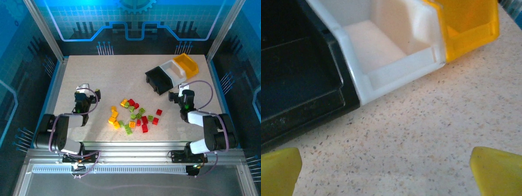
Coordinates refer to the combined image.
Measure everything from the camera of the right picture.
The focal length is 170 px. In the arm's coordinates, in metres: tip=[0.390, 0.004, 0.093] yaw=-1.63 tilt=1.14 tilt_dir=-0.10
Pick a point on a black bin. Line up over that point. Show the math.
Black bin: at (289, 73)
Where the gripper would land: (377, 185)
Error right in the image ~ -0.118 m
Error up in the image ~ 0.129 m
Image right, in the arm's axes = (cos(yaw), sin(yaw)) = (cos(-1.63), sin(-1.63)) = (-0.059, -0.998)
Image up, in the arm's axes = (-sin(yaw), cos(yaw)) = (0.998, -0.059)
Move = error right * image right + error up * image up = -0.118 * (-0.059, -0.998) + 0.129 * (0.998, -0.059) = (0.136, 0.110) m
New position = tip + move = (0.390, 0.004) + (0.136, 0.110) = (0.526, 0.114) m
Length of the move = sqrt(0.136**2 + 0.110**2) = 0.175 m
Lined up before moving (within 0.02 m)? 0.175 >= 0.02, so no
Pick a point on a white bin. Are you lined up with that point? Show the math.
White bin: at (386, 69)
Where the gripper would land: (377, 185)
Error right in the image ~ 0.005 m
Error up in the image ~ 0.098 m
Image right, in the arm's axes = (cos(yaw), sin(yaw)) = (cos(-1.63), sin(-1.63)) = (-0.059, -0.998)
Image up, in the arm's axes = (-sin(yaw), cos(yaw)) = (0.998, -0.059)
Move = error right * image right + error up * image up = 0.005 * (-0.059, -0.998) + 0.098 * (0.998, -0.059) = (0.098, -0.011) m
New position = tip + move = (0.390, 0.004) + (0.098, -0.011) = (0.488, -0.007) m
Length of the move = sqrt(0.098**2 + (-0.011)**2) = 0.099 m
Lined up (within 0.02 m)? 0.099 >= 0.02, so no
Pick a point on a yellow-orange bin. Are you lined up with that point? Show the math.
Yellow-orange bin: at (469, 21)
Where the gripper would land: (377, 185)
Error right in the image ~ 0.148 m
Error up in the image ~ 0.240 m
Image right, in the arm's axes = (cos(yaw), sin(yaw)) = (cos(-1.63), sin(-1.63)) = (-0.059, -0.998)
Image up, in the arm's axes = (-sin(yaw), cos(yaw)) = (0.998, -0.059)
Move = error right * image right + error up * image up = 0.148 * (-0.059, -0.998) + 0.240 * (0.998, -0.059) = (0.231, -0.162) m
New position = tip + move = (0.390, 0.004) + (0.231, -0.162) = (0.621, -0.158) m
Length of the move = sqrt(0.231**2 + (-0.162)**2) = 0.282 m
Lined up (within 0.02 m)? 0.282 >= 0.02, so no
